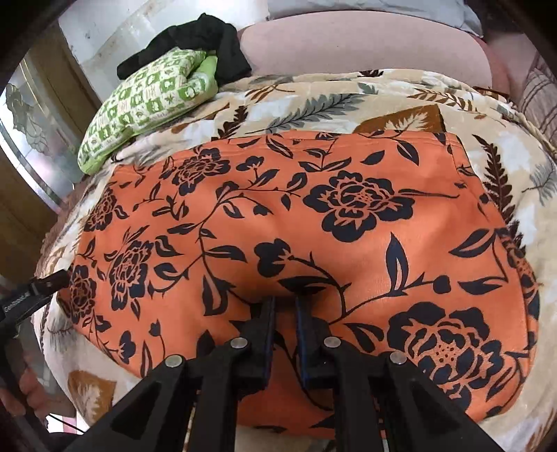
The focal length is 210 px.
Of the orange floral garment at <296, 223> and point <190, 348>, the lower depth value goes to point <190, 348>.
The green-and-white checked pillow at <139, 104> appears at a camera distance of 0.337 m.
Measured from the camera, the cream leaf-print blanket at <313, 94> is 0.294 m away.
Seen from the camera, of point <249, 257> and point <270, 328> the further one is point <249, 257>.
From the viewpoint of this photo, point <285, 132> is 0.214 m away.
